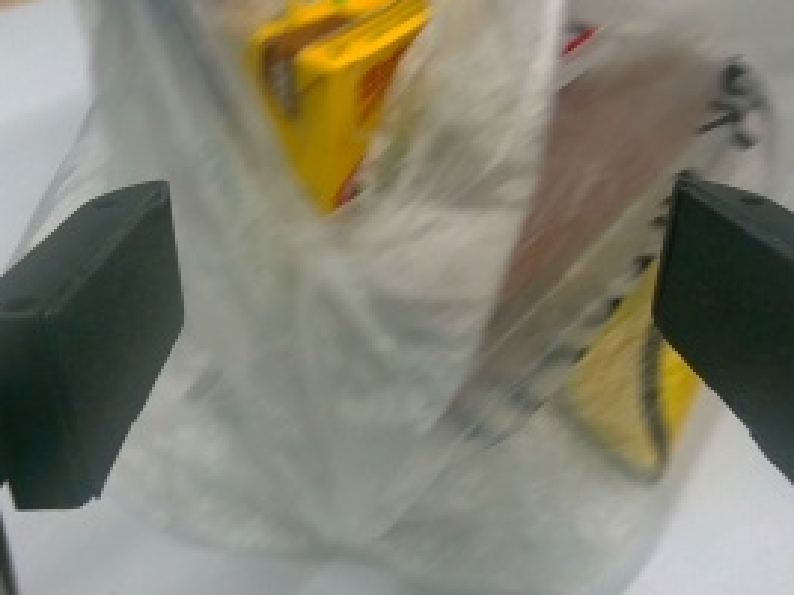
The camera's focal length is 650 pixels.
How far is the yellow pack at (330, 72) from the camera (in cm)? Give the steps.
Real span: about 3.7 cm
Edges: (255, 40), (380, 94)
Span in the image = sqrt((380 - 255)^2 + (94 - 40)^2) = 136 px
Distance = focal length * real span / span in the image = 650 * 3.7 / 136 = 17.7 cm
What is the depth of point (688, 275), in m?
0.096
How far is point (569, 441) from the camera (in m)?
0.191
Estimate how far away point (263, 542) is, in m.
0.181
